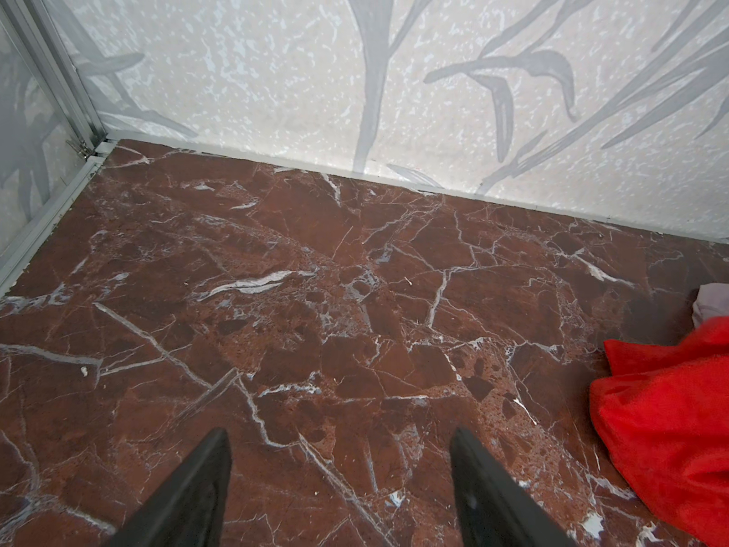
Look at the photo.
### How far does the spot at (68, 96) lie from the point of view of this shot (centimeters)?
35.9 cm

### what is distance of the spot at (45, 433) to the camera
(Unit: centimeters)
21.9 cm

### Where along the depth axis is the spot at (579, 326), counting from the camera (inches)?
15.4 in

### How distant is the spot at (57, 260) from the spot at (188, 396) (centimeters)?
19.7 cm

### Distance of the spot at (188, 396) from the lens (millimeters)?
255 mm

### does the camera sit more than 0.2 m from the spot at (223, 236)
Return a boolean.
true

